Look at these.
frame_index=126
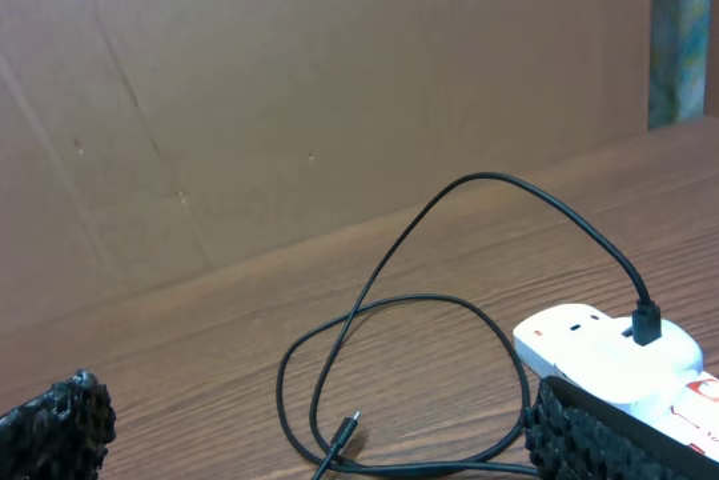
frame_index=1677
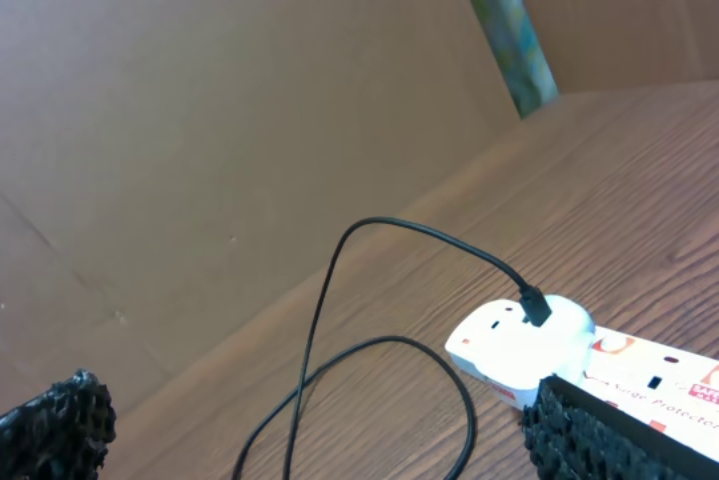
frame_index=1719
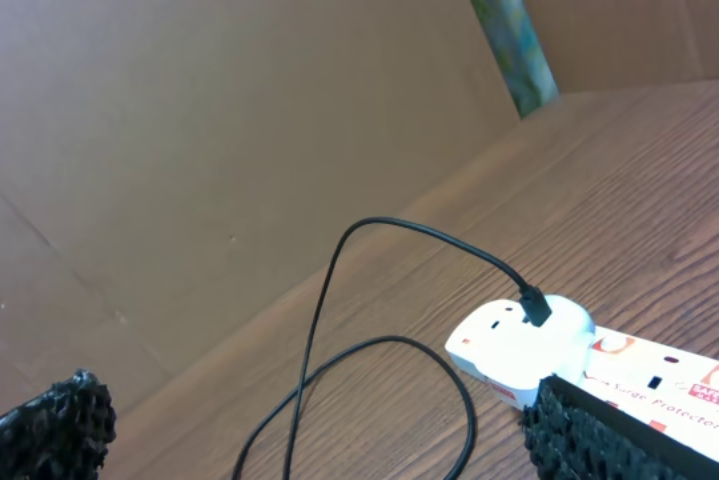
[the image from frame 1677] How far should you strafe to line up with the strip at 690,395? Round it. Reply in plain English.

That's 18 centimeters to the right.

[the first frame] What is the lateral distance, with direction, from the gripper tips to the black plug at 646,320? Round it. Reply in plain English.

Probably 17 centimeters to the right.

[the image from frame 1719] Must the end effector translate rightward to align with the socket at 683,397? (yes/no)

yes

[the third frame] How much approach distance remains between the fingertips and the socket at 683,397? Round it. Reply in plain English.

The socket at 683,397 is 9 centimeters ahead.

